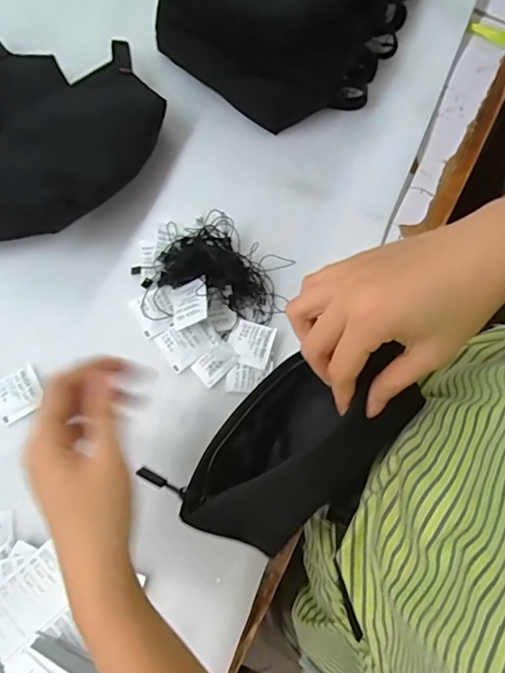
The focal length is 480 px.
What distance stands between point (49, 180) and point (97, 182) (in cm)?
3.9

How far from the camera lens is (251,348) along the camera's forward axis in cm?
43.8

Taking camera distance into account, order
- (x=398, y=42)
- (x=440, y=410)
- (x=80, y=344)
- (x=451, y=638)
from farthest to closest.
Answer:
(x=398, y=42) > (x=80, y=344) > (x=440, y=410) > (x=451, y=638)

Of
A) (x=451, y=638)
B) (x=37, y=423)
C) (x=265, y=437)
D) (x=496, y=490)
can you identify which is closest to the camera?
(x=451, y=638)

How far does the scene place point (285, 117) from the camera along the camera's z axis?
0.477m

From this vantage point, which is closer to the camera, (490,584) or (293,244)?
(490,584)

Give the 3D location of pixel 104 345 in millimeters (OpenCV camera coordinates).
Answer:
(-137, 8, 448)

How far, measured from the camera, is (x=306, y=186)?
48.2 centimetres

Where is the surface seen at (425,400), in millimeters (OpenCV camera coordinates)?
(123, 46, 343)

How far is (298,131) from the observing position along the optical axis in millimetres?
486

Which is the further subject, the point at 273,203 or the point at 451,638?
the point at 273,203

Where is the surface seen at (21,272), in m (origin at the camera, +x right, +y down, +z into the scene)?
(-0.220, -0.061, 0.462)

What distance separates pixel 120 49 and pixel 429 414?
1.477 ft

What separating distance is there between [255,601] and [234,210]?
0.354m

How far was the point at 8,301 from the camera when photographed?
45.5 centimetres

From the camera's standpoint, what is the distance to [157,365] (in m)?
0.442

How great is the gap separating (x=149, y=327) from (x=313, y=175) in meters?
0.220

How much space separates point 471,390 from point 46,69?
469 mm

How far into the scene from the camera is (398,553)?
0.283 meters

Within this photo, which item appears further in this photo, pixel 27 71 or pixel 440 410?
pixel 27 71

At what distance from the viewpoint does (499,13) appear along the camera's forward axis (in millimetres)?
581

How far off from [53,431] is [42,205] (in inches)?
8.41

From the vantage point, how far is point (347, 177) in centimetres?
48.6
